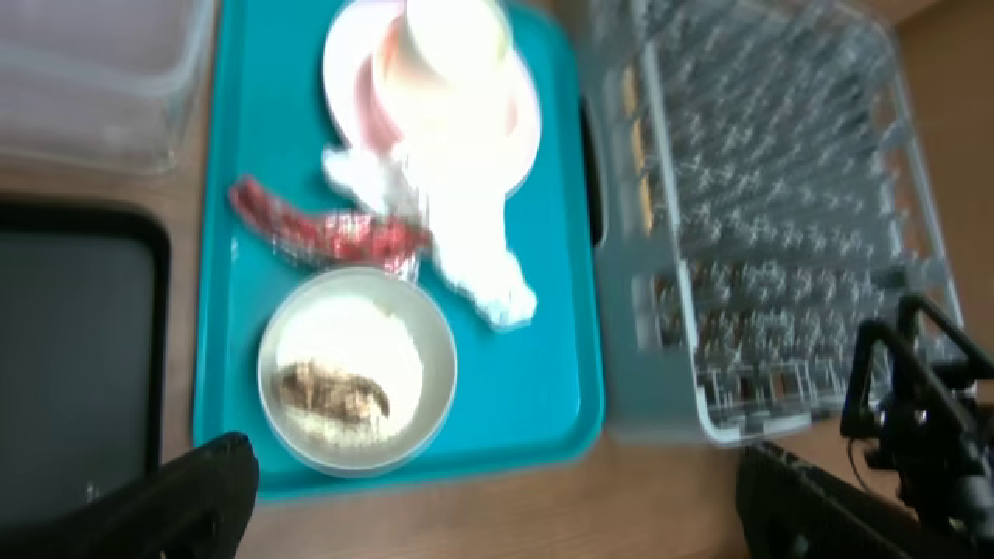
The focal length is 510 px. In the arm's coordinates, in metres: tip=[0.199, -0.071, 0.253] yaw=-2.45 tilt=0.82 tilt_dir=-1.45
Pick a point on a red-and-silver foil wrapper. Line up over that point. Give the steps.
Red-and-silver foil wrapper: pixel (336, 238)
Where the gripper would land: (293, 407)
Offset right in the image: about 0.017 m
Offset up in the image: about 0.108 m
Image right, in the arm's axes = (cos(yaw), sin(yaw)) = (cos(-2.45), sin(-2.45)) = (-0.770, -0.638)
Image up, in the arm's axes = (-sin(yaw), cos(yaw)) = (0.638, -0.770)
Move = offset right * image right + offset up * image up = 0.017 * (-0.770, -0.638) + 0.108 * (0.638, -0.770) = (0.056, -0.094) m
Goal = tip + move = (0.199, -0.071) + (0.056, -0.094) = (0.255, -0.165) m
Distance to move = sqrt(0.056^2 + (-0.094)^2) = 0.109 m
Lined up before the move (within 0.02 m)? 0.109 >= 0.02, so no
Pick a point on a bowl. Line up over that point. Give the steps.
Bowl: pixel (364, 284)
Where the gripper would land: (293, 407)
Offset right in the image: about 0.038 m
Offset up in the image: about 0.079 m
Image right, in the arm's axes = (cos(yaw), sin(yaw)) = (cos(-2.45), sin(-2.45)) = (-0.770, -0.638)
Image up, in the arm's axes = (-sin(yaw), cos(yaw)) = (0.638, -0.770)
Move = offset right * image right + offset up * image up = 0.038 * (-0.770, -0.638) + 0.079 * (0.638, -0.770) = (0.021, -0.085) m
Goal = tip + move = (0.199, -0.071) + (0.021, -0.085) = (0.220, -0.156) m
Distance to move = sqrt(0.021^2 + (-0.085)^2) = 0.088 m
Lined up before the move (within 0.02 m)? 0.088 >= 0.02, so no
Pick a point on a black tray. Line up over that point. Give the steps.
Black tray: pixel (84, 253)
Where the gripper would land: (293, 407)
Offset right in the image: about -0.115 m
Offset up in the image: about 0.084 m
Image right, in the arm's axes = (cos(yaw), sin(yaw)) = (cos(-2.45), sin(-2.45)) = (-0.770, -0.638)
Image up, in the arm's axes = (-sin(yaw), cos(yaw)) = (0.638, -0.770)
Move = offset right * image right + offset up * image up = -0.115 * (-0.770, -0.638) + 0.084 * (0.638, -0.770) = (0.142, 0.009) m
Goal = tip + move = (0.199, -0.071) + (0.142, 0.009) = (0.341, -0.062) m
Distance to move = sqrt(0.142^2 + 0.009^2) = 0.142 m
Lined up before the move (within 0.02 m)? 0.142 >= 0.02, so no
